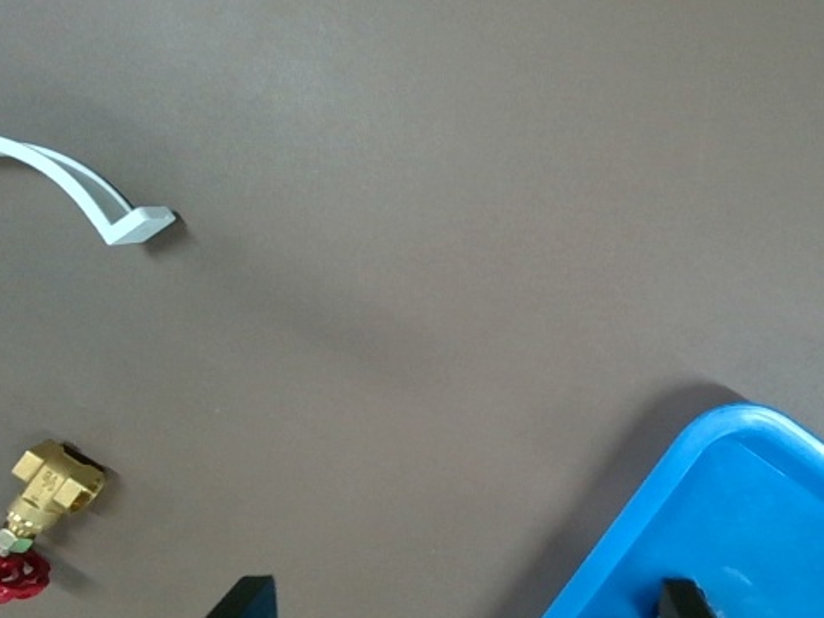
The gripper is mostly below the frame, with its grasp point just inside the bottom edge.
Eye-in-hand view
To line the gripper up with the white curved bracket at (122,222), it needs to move 6.7 inches to the left.
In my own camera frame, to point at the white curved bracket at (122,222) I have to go up.
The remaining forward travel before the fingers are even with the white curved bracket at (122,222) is 6.2 inches.
